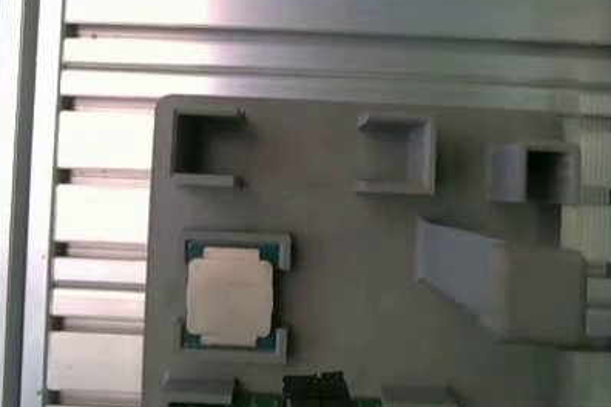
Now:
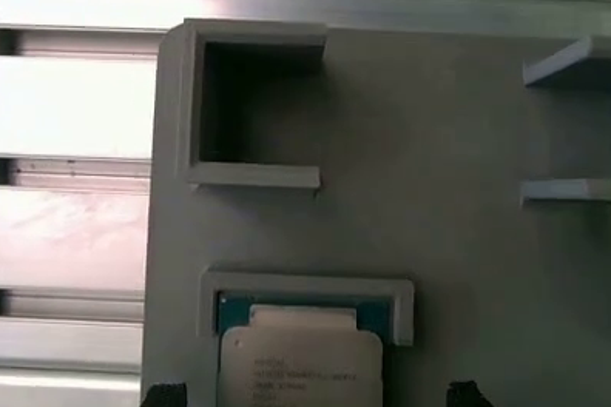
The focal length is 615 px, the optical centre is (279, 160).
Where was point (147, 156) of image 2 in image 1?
[148, 168]
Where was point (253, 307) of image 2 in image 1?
[205, 249]
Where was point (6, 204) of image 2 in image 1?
[69, 194]
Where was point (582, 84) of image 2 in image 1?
[384, 129]
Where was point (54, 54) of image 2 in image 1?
[95, 110]
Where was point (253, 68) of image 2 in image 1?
[205, 121]
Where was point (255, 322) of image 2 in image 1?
[206, 257]
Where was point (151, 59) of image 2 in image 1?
[151, 113]
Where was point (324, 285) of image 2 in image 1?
[242, 237]
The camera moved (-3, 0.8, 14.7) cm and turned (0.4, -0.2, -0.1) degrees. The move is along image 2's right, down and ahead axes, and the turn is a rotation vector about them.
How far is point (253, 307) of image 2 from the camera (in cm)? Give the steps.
In image 1: (205, 249)
Lens distortion: small
With the camera's turn undone = (205, 249) rotated by (-0.4, 0.2, 0.1) degrees = (207, 253)
Parallax in y = 253 − 307 = -54 px
Pixels from centre = 253 − 160 = 93 px
Depth = (focal length × move down − pixels from centre × move ahead) / parallax = (615 × 0.8 − 93 × 14.7) / (-54) = (492 − 1367.1) / (-54) = -875.1 / (-54) = 16.2 cm
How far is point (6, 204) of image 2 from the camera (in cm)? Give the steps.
In image 1: (69, 194)
Lens distortion: small
With the camera's turn undone = (69, 194) rotated by (-0.4, 0.2, 0.1) degrees = (71, 198)
Parallax in x = 71 − 6 = 65 px
Pixels from centre = 71 − 279 = -208 px
Depth = (focal length × move right − pixels from centre × move ahead) / parallax = (615 × (-3) − (-208) × 14.7) / 65 = (-1845 − (-3057.6)) / 65 = 1212.6 / 65 = 18.7 cm
